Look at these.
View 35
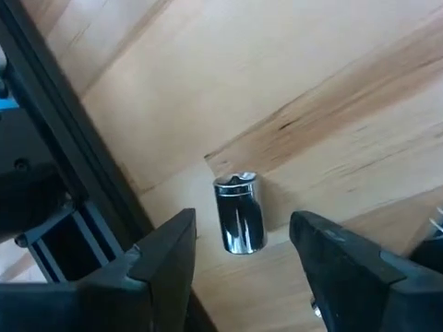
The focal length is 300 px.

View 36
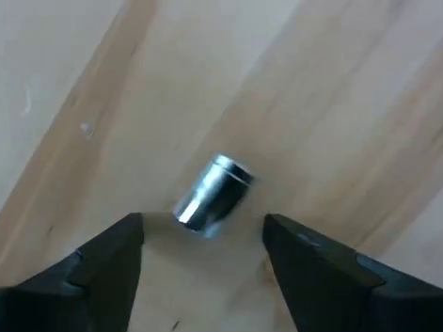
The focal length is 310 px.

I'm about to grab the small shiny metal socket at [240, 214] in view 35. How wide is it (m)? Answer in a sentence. The small shiny metal socket at [240, 214] in view 35 measures 0.015 m across.
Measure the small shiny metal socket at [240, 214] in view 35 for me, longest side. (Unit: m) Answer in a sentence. The length of the small shiny metal socket at [240, 214] in view 35 is about 0.028 m.
